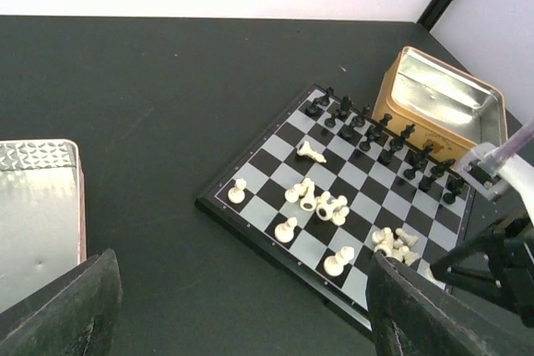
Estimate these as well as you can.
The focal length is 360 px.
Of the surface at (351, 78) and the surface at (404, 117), the surface at (351, 78) is lower.
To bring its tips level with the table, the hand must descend 25 cm.
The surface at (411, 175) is 2 cm above the table.
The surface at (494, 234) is 14 cm above the table.
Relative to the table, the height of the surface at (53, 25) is 0 cm.
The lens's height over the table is 34 cm.
